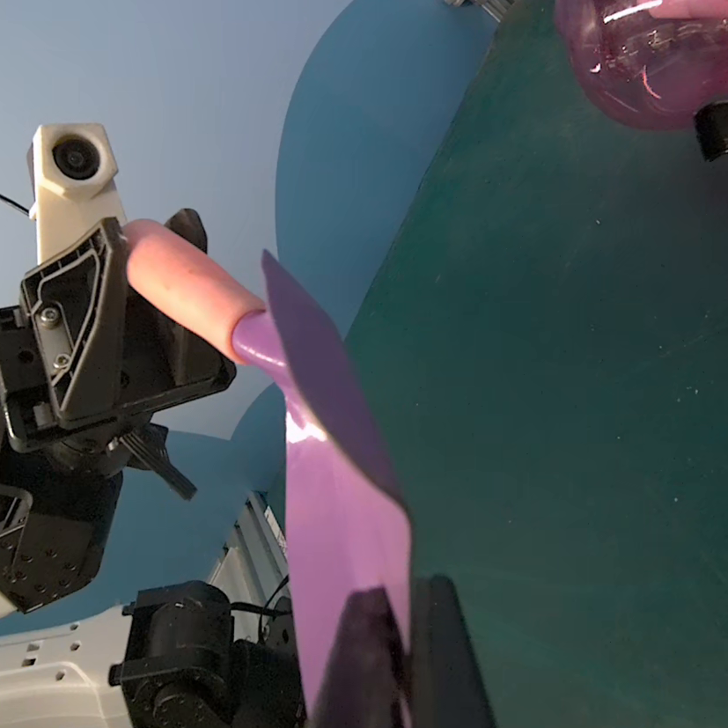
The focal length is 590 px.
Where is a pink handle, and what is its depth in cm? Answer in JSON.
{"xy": [177, 274], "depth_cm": 24.6}
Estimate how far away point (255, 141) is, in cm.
70.3
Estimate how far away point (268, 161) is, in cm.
71.1
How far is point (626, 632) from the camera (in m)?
0.295
